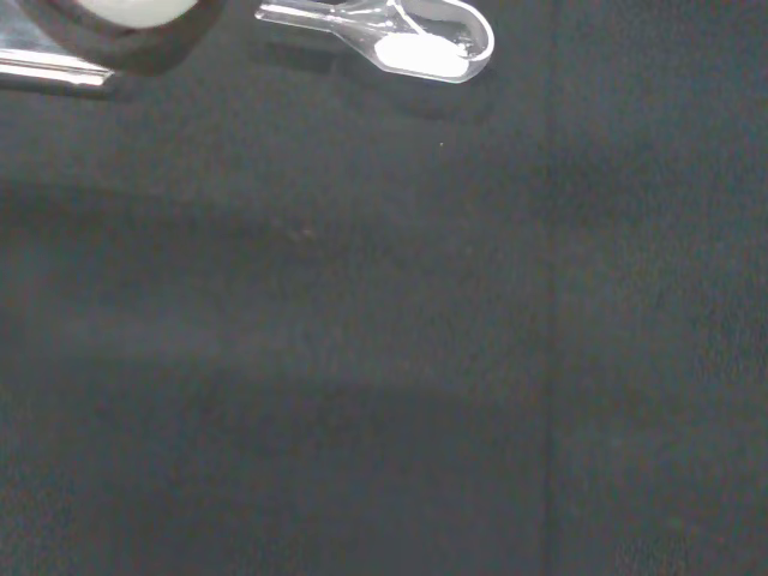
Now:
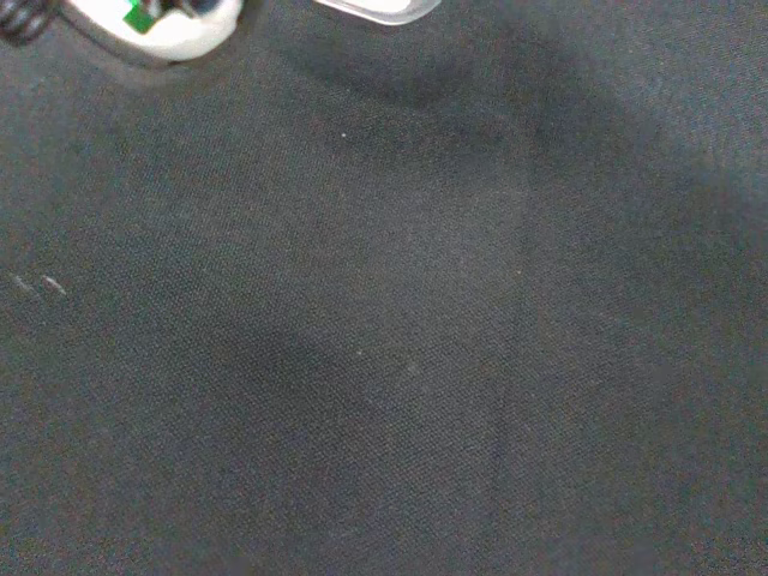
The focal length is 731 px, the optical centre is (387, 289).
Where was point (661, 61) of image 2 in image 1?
[619, 81]
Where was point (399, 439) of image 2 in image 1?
[497, 292]
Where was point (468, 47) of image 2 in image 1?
[503, 89]
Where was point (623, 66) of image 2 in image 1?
[596, 87]
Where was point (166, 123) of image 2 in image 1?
[346, 151]
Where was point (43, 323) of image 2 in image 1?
[307, 254]
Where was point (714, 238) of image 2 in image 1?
[663, 173]
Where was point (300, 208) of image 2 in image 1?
[424, 185]
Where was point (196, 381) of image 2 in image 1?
[387, 273]
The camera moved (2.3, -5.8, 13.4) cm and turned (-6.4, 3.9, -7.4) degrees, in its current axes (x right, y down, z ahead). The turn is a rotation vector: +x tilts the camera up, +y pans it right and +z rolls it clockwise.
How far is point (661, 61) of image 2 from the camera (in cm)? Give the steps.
Match in image 1: (619, 81)
Lens distortion: small
Without the rotation = (619, 81) rotated by (6.4, -3.9, 7.4) degrees = (603, 25)
Disparity in x = 603 − 661 = -58 px
Pixels from centre = 603 − 387 = 216 px
Depth = (focal length × move right − pixels from centre × move ahead) / disparity = (731 × 2.3 − 216 × 13.4) / (-58) = (1681.3 − 2894.4) / (-58) = -1213.1 / (-58) = 20.9 cm
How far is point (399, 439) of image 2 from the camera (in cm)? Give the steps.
Match in image 1: (497, 292)
Lens distortion: small
Without the rotation = (497, 292) rotated by (6.4, -3.9, 7.4) degrees = (451, 221)
Disparity in y = 221 − 439 = -218 px
Pixels from centre = 221 − 289 = -68 px
Depth = (focal length × move down − pixels from centre × move ahead) / disparity = (731 × (-5.8) − (-68) × 13.4) / (-218) = (-4239.8 − (-911.2)) / (-218) = -3328.6 / (-218) = 15.3 cm
